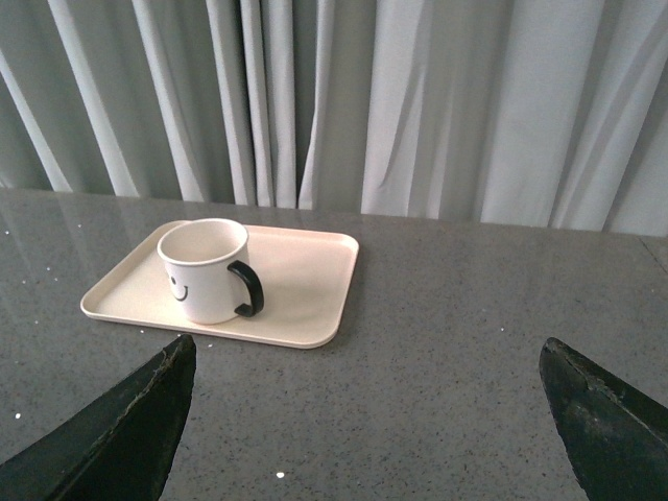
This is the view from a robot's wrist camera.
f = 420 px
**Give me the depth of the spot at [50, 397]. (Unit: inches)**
Approx. 15 in

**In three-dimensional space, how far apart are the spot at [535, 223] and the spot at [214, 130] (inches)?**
Approx. 21 in

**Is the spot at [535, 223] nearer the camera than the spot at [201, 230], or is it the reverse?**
The spot at [201, 230]

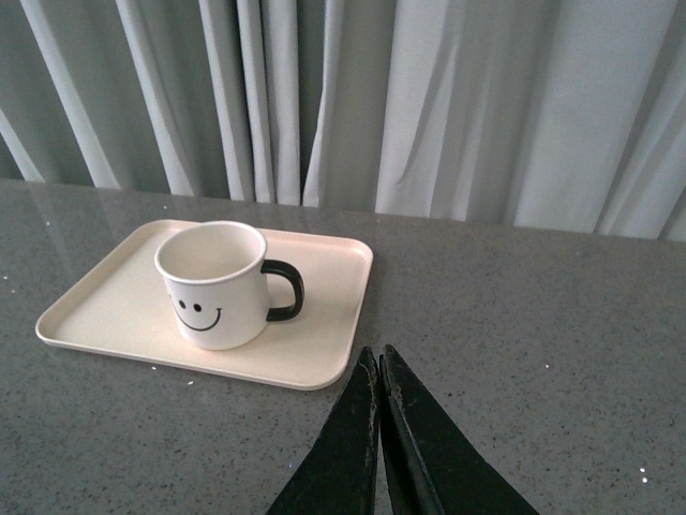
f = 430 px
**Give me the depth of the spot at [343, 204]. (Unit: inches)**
Approx. 25 in

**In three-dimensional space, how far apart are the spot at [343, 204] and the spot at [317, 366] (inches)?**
Approx. 12 in

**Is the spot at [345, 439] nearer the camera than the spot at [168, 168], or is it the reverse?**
The spot at [345, 439]

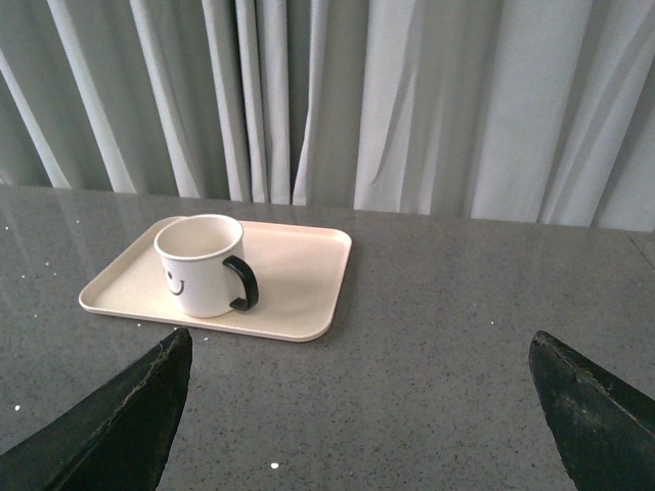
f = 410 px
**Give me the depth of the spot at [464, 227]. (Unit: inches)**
Approx. 26 in

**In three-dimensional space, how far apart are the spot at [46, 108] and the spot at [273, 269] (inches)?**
Approx. 21 in

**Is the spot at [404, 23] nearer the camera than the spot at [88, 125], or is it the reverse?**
The spot at [404, 23]

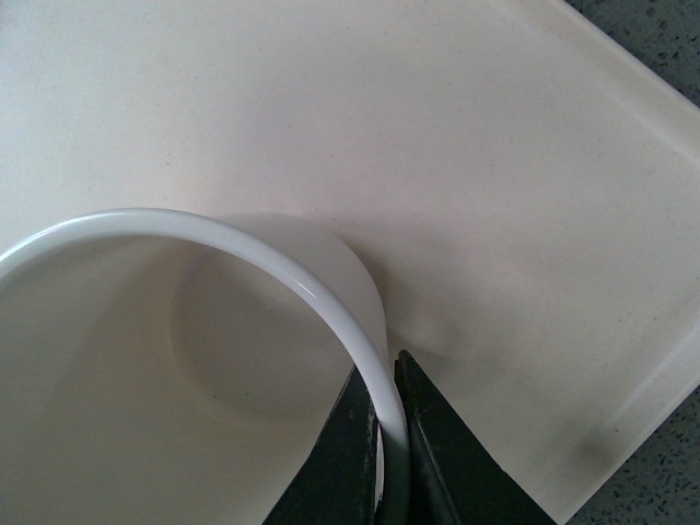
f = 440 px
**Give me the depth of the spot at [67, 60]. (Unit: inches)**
Approx. 6 in

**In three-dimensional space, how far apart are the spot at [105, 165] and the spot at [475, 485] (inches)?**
Approx. 7 in

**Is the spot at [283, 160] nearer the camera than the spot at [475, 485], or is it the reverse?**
The spot at [475, 485]

